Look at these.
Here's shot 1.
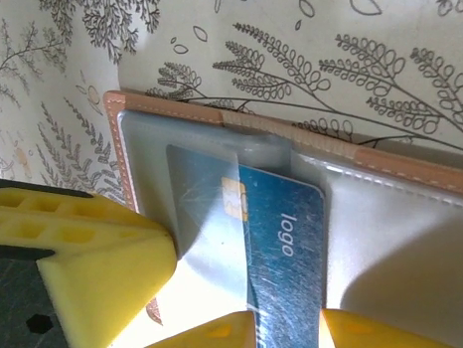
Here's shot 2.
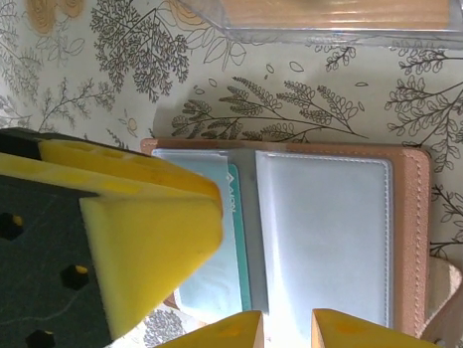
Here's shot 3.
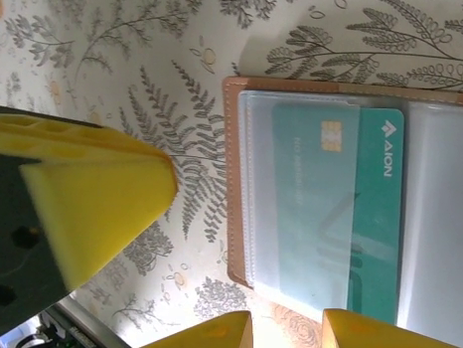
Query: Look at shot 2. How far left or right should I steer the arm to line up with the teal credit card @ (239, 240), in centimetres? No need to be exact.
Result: left by 2 cm
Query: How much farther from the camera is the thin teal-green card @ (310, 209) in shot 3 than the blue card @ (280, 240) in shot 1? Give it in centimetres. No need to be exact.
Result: 5 cm
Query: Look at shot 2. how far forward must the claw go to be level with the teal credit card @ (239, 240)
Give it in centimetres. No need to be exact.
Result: approximately 8 cm
